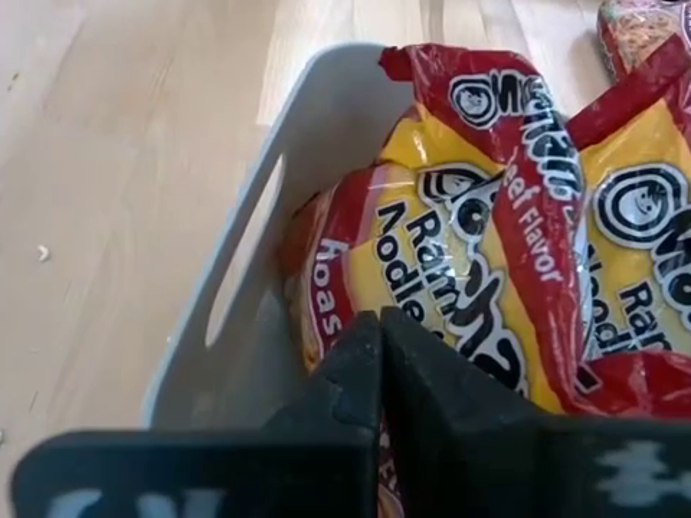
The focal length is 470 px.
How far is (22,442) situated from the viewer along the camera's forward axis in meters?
0.13

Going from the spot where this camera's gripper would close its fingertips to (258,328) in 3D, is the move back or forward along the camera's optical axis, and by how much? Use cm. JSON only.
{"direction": "forward", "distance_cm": 6.0}

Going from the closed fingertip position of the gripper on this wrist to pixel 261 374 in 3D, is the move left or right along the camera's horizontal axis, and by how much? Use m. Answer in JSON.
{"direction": "left", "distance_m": 0.036}

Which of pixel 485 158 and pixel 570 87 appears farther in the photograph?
pixel 570 87

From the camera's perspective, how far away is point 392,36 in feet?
0.94

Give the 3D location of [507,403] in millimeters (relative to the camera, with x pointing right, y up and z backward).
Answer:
(22, -20, -64)

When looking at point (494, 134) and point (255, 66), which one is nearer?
point (494, 134)

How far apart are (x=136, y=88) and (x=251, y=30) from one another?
78mm

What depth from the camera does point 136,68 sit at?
8.63 inches

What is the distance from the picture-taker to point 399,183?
0.418 ft

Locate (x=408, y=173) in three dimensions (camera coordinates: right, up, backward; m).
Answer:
(0.017, 0.023, -0.127)

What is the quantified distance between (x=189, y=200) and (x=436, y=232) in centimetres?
11.2

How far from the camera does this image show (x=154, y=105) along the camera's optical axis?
0.691 feet

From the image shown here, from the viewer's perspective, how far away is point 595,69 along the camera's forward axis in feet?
1.07

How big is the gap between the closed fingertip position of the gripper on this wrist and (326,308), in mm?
21

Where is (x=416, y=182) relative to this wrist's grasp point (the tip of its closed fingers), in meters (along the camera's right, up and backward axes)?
(0.013, 0.039, -0.017)

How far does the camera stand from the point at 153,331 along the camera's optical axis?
0.16 metres

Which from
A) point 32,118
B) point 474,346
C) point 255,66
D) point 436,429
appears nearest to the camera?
point 436,429

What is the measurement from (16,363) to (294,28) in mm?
219

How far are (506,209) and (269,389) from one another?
0.319 ft

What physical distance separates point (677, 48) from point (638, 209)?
0.05 metres

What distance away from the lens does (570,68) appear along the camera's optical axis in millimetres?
319

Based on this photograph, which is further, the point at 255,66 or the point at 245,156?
the point at 255,66

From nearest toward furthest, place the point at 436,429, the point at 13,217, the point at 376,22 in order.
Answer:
the point at 436,429 → the point at 13,217 → the point at 376,22

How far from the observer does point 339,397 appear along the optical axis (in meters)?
0.07

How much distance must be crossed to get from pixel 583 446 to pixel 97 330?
156mm

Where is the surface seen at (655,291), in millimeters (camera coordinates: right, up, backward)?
(78, -8, -120)
